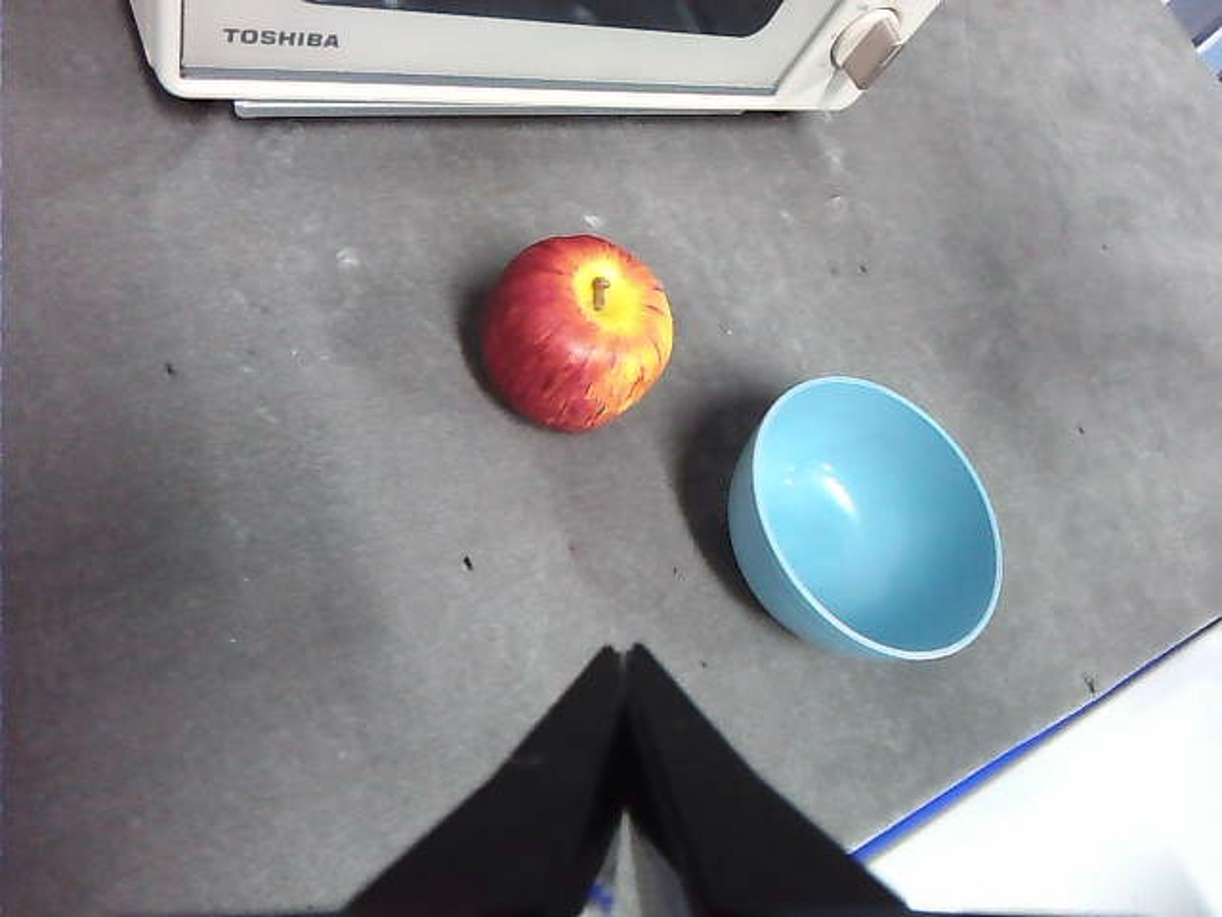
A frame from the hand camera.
Measured across, the bowl comes to 0.115 metres.
The physical width of the apple comes out to 0.071 metres.
Looking through the camera, the blue strip at (x=909, y=822) is about 0.363 metres away.
